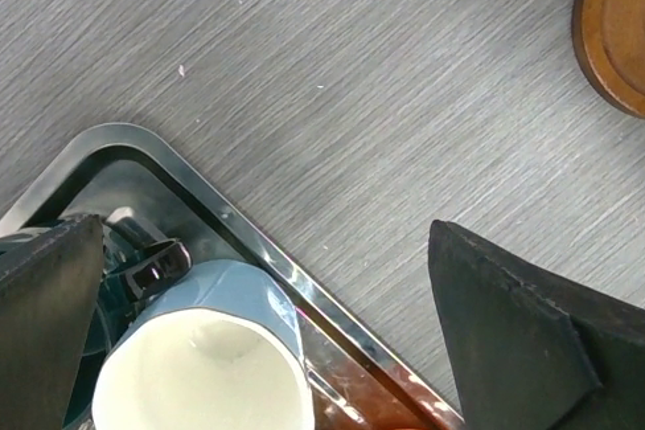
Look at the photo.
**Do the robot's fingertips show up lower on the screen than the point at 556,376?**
No

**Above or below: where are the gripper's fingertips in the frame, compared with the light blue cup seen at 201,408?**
Above

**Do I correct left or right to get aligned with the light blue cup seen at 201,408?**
Left

